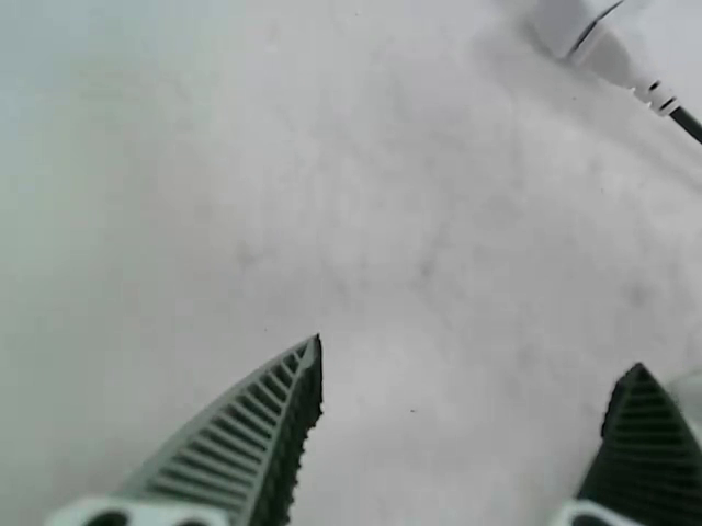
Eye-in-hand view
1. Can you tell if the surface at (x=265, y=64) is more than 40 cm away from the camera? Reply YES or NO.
NO
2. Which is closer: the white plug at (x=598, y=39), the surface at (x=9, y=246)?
the white plug at (x=598, y=39)
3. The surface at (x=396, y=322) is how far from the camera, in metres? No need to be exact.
0.18 m
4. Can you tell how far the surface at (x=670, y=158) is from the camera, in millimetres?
175 mm
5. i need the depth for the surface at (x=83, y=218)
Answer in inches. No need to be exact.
8 in
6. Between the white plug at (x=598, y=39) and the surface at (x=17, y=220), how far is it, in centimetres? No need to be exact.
22 cm
